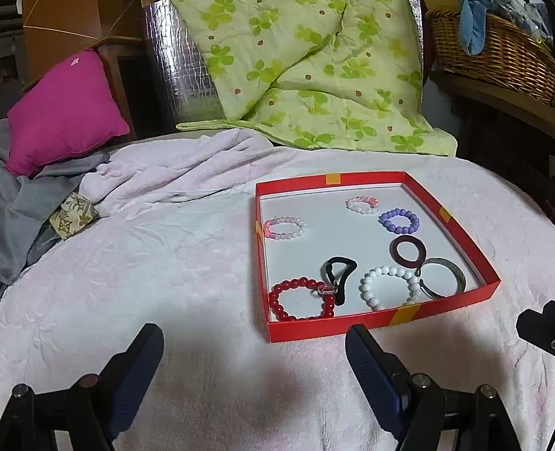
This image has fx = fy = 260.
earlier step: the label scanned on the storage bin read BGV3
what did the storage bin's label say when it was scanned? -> it said BGV3
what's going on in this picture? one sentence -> a red-rimmed white tray with several bracelets and bands sits on a pale cloth-covered surface, with a pink pillow, a green floral fabric and a wicker basket behind it and black gripper parts at the edges.
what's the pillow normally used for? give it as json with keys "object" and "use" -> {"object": "pillow", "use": "resting or supporting the head or body"}
Please compute the straight-line distance between the surface at (x=111, y=334) and the small patterned pouch at (x=74, y=215). -> About 366mm
Is it the case that the surface at (x=286, y=332) lies farther from the camera than the small patterned pouch at (x=74, y=215)? Write 1 for yes and 0 for no. -> 0
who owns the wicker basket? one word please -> unknown
